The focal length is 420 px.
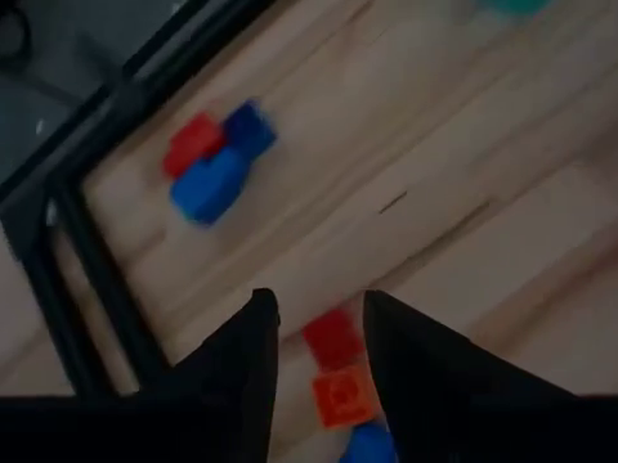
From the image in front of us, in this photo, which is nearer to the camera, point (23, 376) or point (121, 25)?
point (23, 376)

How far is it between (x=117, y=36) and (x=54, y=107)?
352 mm

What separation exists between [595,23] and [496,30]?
2.28 inches

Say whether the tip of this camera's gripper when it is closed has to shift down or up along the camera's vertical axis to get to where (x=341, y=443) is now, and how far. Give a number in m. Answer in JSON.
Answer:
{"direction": "down", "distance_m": 0.119}

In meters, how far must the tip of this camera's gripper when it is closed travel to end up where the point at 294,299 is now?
0.19

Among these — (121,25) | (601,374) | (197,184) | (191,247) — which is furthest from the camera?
(121,25)

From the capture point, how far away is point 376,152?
0.994 feet

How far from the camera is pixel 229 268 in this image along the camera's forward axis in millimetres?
319

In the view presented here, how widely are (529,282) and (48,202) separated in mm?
387

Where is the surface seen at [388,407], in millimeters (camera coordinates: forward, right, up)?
(86, 16, -36)

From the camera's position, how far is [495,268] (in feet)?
0.88

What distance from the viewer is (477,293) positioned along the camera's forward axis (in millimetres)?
267

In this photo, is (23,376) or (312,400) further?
(23,376)

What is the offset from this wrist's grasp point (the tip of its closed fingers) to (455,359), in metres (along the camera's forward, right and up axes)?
(-0.041, 0.020, -0.001)

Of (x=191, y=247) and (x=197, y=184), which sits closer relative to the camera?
(x=197, y=184)

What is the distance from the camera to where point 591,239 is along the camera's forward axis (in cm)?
25.6

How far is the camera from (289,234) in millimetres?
310

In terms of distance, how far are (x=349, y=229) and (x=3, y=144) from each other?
5.762ft

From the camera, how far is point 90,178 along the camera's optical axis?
1.231 ft

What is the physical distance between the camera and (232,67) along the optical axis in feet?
1.16

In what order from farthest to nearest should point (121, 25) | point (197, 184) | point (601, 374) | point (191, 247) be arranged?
point (121, 25)
point (191, 247)
point (197, 184)
point (601, 374)

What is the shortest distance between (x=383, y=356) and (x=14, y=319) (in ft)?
1.27

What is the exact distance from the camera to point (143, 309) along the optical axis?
1.096 feet

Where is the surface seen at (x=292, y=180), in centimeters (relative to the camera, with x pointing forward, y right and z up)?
(31.7, -1.3, 3.9)

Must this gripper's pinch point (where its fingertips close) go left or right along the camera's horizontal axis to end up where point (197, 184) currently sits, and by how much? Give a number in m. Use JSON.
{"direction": "left", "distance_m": 0.086}

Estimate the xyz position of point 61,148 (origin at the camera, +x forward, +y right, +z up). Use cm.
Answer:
(36.9, -22.8, 7.6)

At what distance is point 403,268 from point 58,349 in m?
0.28
